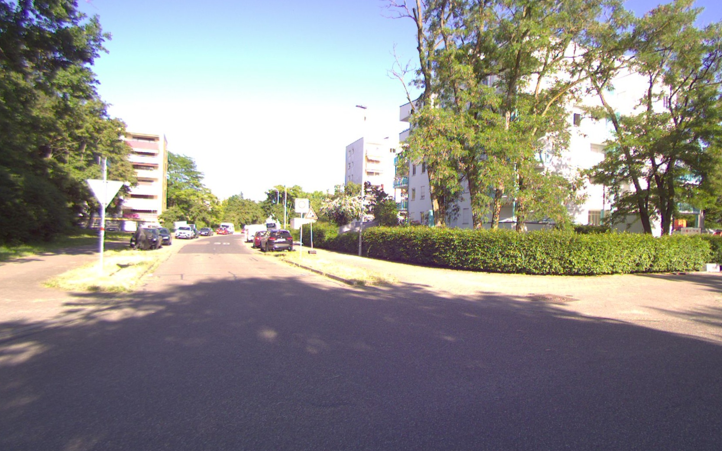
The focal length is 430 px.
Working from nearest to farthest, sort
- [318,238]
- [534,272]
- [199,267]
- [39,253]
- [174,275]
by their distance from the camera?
[174,275]
[534,272]
[199,267]
[39,253]
[318,238]

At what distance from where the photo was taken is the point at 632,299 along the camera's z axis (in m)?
10.3

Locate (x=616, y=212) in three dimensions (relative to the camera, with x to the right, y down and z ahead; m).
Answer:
(16.36, -0.78, 26.38)

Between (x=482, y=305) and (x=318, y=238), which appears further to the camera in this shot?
(x=318, y=238)

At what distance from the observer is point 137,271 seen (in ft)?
46.6

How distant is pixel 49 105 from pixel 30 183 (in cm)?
1110

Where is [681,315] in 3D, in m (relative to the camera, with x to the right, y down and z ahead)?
(6.78, 1.82, 8.59)

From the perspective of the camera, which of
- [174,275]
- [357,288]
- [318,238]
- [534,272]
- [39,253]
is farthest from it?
[318,238]

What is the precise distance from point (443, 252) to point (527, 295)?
6830 millimetres

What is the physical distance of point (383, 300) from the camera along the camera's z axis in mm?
9762

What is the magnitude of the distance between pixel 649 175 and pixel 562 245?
52.8ft

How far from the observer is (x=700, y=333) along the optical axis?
6.79 meters

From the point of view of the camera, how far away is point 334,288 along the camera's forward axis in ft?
38.0

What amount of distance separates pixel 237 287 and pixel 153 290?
1961 millimetres

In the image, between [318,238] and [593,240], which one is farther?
[318,238]

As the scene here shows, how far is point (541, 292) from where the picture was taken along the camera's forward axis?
10953 millimetres

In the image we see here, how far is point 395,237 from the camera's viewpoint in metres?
21.1

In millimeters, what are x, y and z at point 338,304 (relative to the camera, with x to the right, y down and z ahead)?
(-466, 1592, 8926)

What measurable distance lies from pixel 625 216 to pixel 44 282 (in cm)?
3392

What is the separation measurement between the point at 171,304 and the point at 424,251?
1195 cm

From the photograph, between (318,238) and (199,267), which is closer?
(199,267)

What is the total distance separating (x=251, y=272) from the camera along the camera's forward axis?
49.3ft

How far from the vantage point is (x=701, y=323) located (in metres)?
7.86
